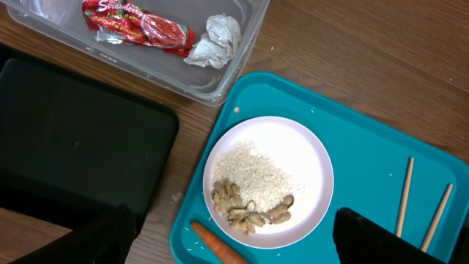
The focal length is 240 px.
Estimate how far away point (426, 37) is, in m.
0.38
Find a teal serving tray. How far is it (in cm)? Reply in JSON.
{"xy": [370, 149], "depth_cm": 36.7}
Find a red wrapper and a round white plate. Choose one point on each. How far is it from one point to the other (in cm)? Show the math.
Red wrapper: pixel (124, 23), depth ~ 30.3 cm
Round white plate: pixel (283, 140), depth ~ 35.0 cm
Gap in the image plane ~ 26.2 cm
Depth gap = 35.0 - 30.3 = 4.7 cm
Total distance = sqrt(gap in the image plane**2 + depth gap**2) = sqrt(26.2**2 + 4.7**2) = 26.6 cm
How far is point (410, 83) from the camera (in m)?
0.38
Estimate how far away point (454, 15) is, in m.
0.38
